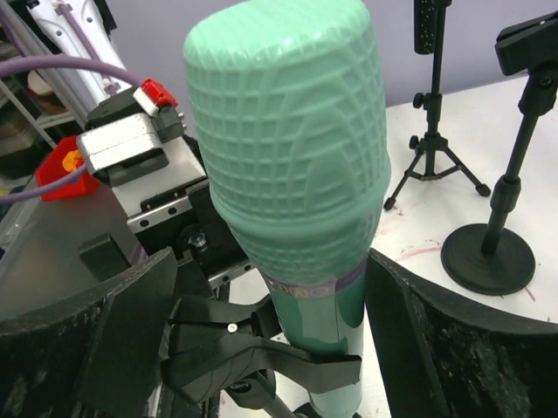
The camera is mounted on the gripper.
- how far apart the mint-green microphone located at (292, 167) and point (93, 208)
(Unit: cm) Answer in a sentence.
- The vector from the mint-green microphone located at (292, 167) to point (93, 208) has a length of 81.5 cm.
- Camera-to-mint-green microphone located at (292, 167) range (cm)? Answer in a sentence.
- The mint-green microphone located at (292, 167) is at a depth of 7.7 cm.
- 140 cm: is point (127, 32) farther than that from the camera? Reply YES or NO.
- NO.
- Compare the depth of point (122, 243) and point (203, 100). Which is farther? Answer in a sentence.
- Between point (122, 243) and point (203, 100), the more distant from the lens is point (122, 243).
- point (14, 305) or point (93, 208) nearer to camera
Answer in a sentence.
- Of point (14, 305) and point (93, 208), the one in front from the camera's view is point (14, 305).
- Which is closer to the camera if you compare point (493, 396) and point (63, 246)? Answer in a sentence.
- Out of point (493, 396) and point (63, 246), closest to the camera is point (493, 396).
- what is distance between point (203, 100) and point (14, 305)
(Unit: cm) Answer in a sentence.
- The actual distance between point (203, 100) and point (14, 305) is close to 75.0 cm.
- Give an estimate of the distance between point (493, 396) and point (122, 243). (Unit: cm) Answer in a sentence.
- The real-world distance between point (493, 396) and point (122, 243) is approximately 69.6 cm.
